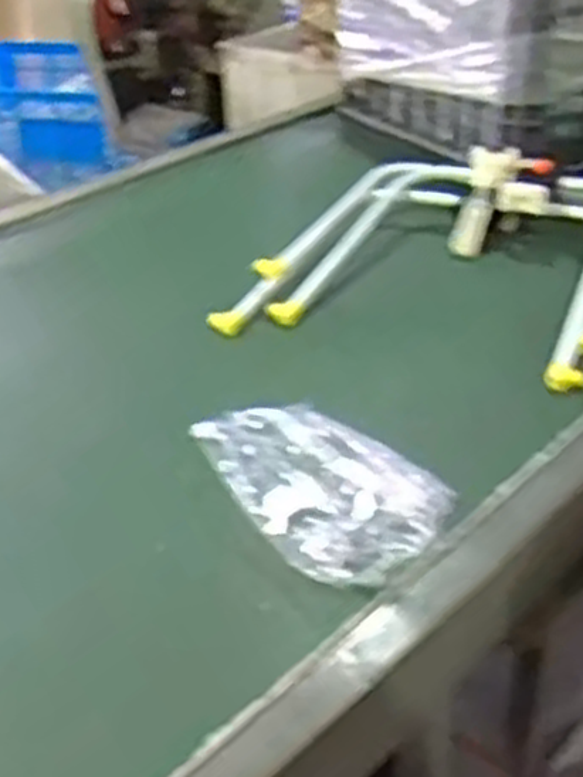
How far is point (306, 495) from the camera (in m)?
1.050
